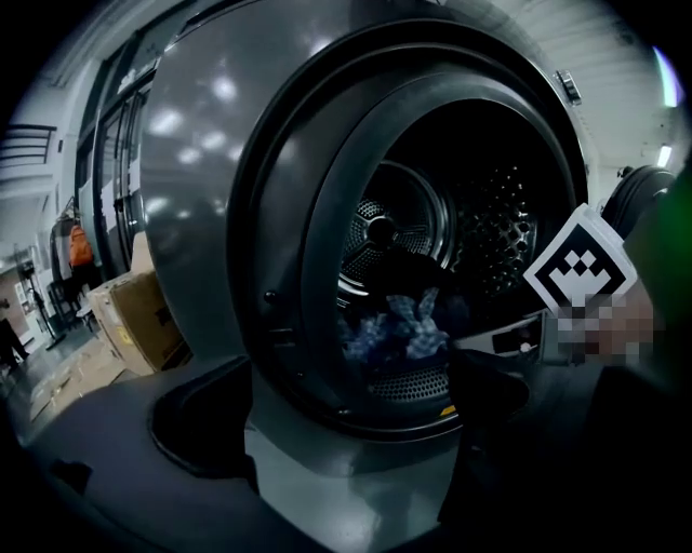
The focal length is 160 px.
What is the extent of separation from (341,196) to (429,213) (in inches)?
22.76

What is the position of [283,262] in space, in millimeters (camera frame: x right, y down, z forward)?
(-36, -7, 85)

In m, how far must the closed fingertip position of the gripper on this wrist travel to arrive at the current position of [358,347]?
0.24

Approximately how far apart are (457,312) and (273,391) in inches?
17.17

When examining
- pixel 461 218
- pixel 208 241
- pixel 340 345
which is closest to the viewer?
pixel 208 241

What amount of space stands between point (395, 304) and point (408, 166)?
443 millimetres

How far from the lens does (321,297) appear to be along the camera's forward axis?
0.09m

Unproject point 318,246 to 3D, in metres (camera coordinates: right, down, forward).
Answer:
(-0.017, -0.015, 0.083)

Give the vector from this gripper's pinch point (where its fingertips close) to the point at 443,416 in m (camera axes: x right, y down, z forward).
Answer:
(0.131, 0.157, 0.070)

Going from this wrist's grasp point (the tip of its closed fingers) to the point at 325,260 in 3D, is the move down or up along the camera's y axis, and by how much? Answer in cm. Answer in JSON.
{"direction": "up", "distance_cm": 6.1}

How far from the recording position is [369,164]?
0.07m

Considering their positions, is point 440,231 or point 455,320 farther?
point 440,231

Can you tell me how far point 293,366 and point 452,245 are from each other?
24.77 inches

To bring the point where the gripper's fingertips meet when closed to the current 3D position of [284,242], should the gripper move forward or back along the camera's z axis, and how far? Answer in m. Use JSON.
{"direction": "back", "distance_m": 0.029}

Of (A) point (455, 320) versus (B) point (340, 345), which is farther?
(A) point (455, 320)

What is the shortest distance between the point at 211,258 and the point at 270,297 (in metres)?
0.04

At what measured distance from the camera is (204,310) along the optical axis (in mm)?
77

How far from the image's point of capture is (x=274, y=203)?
7.3 centimetres

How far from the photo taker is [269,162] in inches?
2.54

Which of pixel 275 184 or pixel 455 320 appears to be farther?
pixel 455 320

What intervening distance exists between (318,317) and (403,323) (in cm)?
31.0

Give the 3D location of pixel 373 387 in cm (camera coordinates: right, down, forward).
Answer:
(2.8, 13.7, 17.8)

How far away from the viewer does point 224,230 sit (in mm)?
66

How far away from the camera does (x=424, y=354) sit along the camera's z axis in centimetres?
26.6

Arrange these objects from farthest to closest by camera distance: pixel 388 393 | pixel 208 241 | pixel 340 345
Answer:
1. pixel 388 393
2. pixel 340 345
3. pixel 208 241

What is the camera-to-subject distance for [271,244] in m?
0.08

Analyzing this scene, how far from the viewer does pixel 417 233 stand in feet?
1.86
